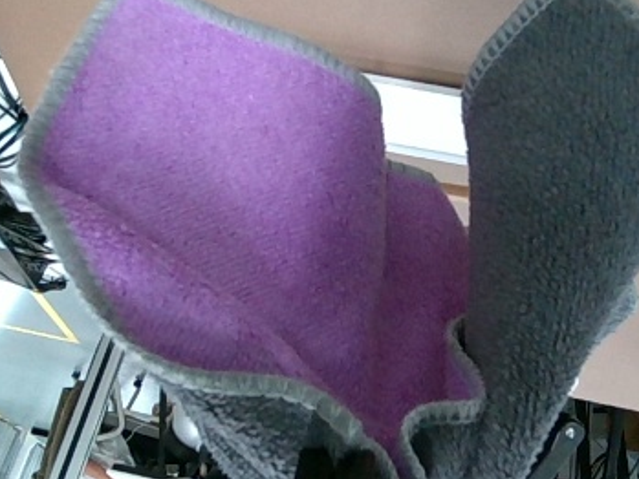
> Pick the farther one: pixel column 541, row 355 or pixel column 357, row 218. Format: JSON
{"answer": "pixel column 357, row 218"}
> If you measured from the camera, how much farther would pixel column 334, row 212 be than pixel column 623, row 289 (millimetres)? Format: JSON
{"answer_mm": 41}
> distance from camera to pixel column 570, row 172 (millimetres)? Format: JSON
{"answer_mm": 157}
> Distance of pixel column 603, row 384 from the lens (millimetres)? Format: JSON
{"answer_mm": 1204}
> Estimate the camera's range to pixel column 390, row 256. (in millimetres) Format: JSON
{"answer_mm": 211}
